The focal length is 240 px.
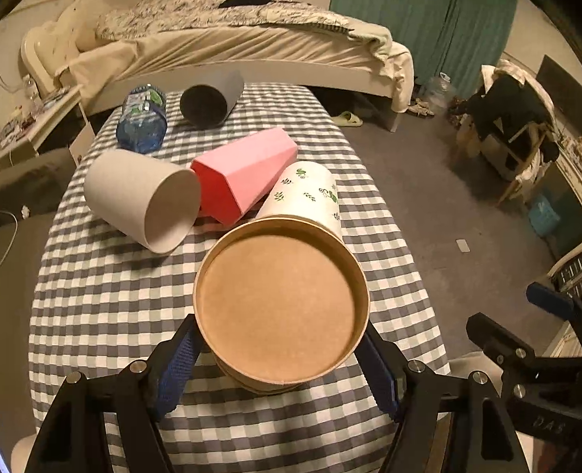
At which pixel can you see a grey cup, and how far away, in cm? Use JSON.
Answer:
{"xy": [211, 100], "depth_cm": 27.5}

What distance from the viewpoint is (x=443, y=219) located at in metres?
1.019

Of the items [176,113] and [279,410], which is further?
[176,113]

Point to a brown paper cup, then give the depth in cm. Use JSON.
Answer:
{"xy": [282, 305], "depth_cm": 9.8}

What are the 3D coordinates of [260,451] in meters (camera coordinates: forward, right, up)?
(0.113, -0.018, -0.142)

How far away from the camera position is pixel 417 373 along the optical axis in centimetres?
6.6

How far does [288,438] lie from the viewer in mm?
122

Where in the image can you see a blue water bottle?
[142, 119]

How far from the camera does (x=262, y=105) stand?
352 mm

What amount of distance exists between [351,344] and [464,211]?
4.581ft

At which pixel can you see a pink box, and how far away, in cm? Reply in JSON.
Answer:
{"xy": [246, 175], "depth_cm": 18.0}

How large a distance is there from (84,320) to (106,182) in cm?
11.7

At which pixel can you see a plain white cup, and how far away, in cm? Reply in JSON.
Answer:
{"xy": [140, 198], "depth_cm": 13.9}

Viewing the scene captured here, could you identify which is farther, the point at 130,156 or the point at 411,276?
the point at 411,276

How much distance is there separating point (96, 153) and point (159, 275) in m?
0.244

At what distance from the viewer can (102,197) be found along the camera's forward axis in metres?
0.149

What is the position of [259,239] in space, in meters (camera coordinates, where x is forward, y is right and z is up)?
(0.114, -0.015, -0.001)

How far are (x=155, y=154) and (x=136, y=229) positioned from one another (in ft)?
0.532

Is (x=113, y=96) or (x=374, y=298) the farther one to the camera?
(x=113, y=96)

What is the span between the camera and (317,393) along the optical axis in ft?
0.469

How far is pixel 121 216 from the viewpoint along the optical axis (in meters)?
0.146

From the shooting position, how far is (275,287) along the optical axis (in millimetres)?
102
